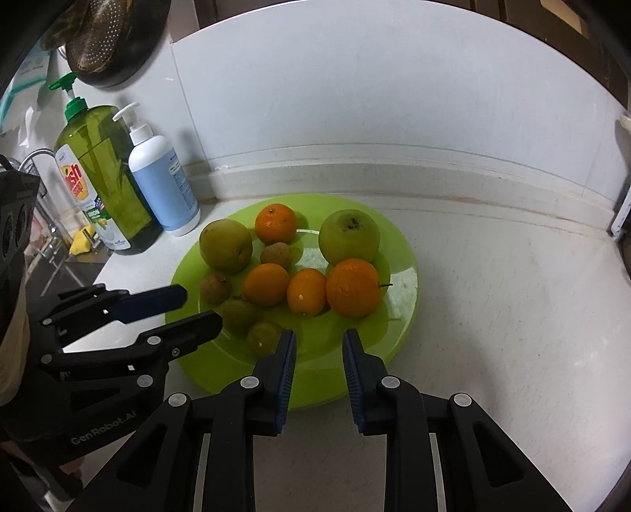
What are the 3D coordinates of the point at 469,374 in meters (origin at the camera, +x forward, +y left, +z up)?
(0.140, -0.109, -0.075)

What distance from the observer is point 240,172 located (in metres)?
0.288

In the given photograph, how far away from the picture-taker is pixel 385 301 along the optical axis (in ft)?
0.563

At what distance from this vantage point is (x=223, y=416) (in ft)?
0.197

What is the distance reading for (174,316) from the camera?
0.181 meters

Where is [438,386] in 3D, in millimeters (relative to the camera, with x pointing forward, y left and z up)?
(140, -83, -80)

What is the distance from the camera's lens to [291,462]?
0.390 ft

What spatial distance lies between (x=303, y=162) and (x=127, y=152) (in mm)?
233

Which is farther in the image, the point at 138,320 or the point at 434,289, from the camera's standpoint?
the point at 434,289

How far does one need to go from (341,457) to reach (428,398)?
0.091m

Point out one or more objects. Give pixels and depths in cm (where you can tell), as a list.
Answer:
- lime-green plate (398, 327): 15.4 cm
- green apple (349, 236): 17.5 cm
- blue-and-white pump bottle (163, 185): 22.4 cm
- tap (56, 239)
- pear-like fruit (226, 245): 19.3 cm
- green dish-soap bottle (103, 185)

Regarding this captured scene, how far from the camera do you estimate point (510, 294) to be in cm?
17.4

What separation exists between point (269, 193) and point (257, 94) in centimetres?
13.4

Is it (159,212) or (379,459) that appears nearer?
(379,459)

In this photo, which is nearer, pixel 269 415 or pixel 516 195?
pixel 269 415

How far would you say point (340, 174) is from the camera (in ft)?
0.898

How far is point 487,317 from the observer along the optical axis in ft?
0.542

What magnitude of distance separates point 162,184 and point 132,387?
0.240 m
